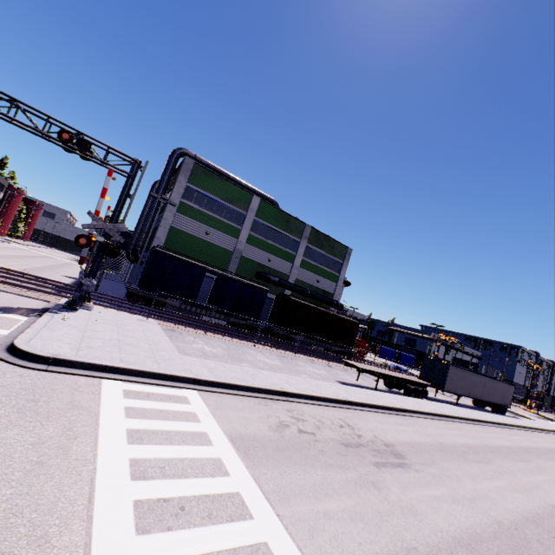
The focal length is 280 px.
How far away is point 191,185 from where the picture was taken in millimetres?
28266

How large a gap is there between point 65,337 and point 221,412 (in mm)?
6184

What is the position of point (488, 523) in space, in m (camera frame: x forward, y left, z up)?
(6.96, -5.30, -6.17)

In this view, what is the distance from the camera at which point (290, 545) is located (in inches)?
171

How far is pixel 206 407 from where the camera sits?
8.42 m

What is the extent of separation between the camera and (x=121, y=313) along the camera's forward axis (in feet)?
57.6

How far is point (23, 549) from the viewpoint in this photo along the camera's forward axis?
123 inches

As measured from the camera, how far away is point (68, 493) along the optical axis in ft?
13.1

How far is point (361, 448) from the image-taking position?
29.7ft

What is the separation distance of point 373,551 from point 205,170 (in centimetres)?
3029

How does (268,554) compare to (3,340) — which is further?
(3,340)

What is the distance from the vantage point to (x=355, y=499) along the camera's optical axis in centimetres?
612

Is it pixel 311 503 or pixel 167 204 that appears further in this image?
pixel 167 204

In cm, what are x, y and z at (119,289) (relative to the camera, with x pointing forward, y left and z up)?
(3180, 1813, -134)

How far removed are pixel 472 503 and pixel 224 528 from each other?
7.57 m

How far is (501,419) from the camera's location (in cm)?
2614

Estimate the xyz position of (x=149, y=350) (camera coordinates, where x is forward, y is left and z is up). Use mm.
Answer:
(11406, 5258, -3012)

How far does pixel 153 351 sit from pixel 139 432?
19.2 ft

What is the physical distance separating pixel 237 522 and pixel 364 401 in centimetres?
1201

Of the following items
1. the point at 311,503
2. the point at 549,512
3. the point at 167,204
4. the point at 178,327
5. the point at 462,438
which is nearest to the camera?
the point at 311,503

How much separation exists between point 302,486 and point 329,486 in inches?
31.9

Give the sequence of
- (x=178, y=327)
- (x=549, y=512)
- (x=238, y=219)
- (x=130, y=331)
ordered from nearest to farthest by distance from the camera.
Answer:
(x=549, y=512), (x=130, y=331), (x=178, y=327), (x=238, y=219)
